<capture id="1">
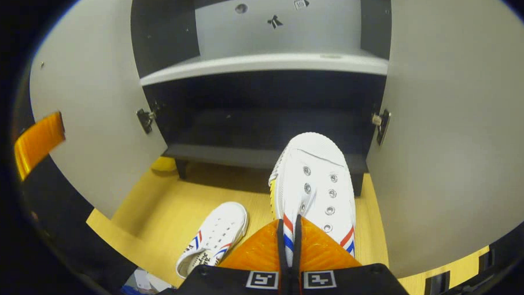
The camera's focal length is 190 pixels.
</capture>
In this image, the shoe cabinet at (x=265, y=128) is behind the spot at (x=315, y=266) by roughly 15 in.
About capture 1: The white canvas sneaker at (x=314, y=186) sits 6 in from the camera.
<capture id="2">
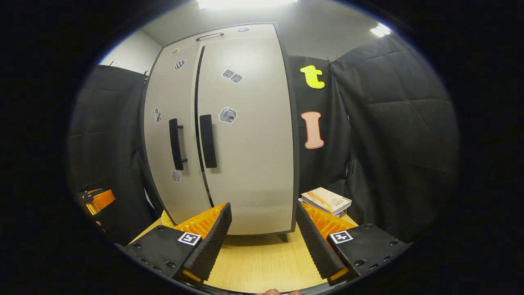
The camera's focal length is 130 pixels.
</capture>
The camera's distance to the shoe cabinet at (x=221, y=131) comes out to 12 in.
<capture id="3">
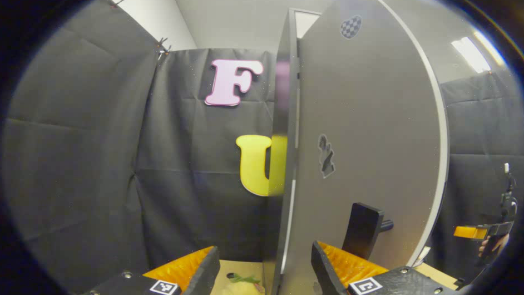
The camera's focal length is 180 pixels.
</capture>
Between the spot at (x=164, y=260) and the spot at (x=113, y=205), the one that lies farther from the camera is the spot at (x=164, y=260).
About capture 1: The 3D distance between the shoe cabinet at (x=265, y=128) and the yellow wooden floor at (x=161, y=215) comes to 14 in.
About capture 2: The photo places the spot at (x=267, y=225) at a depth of 15 in.
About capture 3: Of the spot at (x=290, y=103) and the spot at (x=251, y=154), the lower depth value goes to the spot at (x=290, y=103).
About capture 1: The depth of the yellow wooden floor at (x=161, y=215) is 15 in.
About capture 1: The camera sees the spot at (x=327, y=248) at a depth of 4 in.
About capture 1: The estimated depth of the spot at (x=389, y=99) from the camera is 8 in.
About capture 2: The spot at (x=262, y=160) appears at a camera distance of 13 in.
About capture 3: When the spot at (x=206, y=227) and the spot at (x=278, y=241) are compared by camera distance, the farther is the spot at (x=206, y=227).
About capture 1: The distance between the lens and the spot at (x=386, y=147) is 9 in.
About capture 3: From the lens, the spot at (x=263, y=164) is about 33 in away.
